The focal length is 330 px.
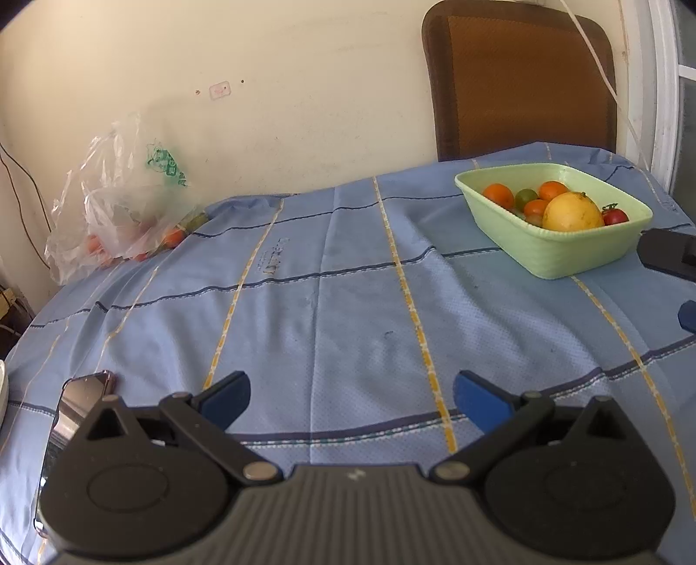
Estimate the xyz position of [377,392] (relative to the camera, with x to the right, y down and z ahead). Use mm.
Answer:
(13, 58, 195)

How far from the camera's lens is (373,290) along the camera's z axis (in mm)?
278

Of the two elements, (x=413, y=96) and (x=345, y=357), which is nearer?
(x=345, y=357)

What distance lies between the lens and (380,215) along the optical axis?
1.334 ft

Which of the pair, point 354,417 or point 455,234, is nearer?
point 354,417

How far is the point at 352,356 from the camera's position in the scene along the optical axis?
22.4cm

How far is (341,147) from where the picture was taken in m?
0.49

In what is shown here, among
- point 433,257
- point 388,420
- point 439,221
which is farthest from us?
point 439,221

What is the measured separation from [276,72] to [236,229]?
0.26 metres

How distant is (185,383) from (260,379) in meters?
0.06

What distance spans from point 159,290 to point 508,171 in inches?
17.94

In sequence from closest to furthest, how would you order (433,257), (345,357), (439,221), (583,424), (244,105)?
(583,424), (345,357), (433,257), (439,221), (244,105)

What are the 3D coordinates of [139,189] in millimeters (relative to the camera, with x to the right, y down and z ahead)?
(-346, -175, 411)

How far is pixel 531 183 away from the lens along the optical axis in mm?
349

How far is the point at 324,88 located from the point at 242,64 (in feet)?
0.46

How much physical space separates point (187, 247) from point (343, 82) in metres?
0.35

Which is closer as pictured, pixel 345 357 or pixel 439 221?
pixel 345 357

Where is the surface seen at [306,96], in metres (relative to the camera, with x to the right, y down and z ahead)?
(-0.077, -0.318, 0.433)

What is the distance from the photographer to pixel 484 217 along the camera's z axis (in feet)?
0.97

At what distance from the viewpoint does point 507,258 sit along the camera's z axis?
0.28 meters

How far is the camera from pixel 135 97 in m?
0.39

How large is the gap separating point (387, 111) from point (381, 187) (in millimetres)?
130

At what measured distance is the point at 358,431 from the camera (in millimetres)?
177
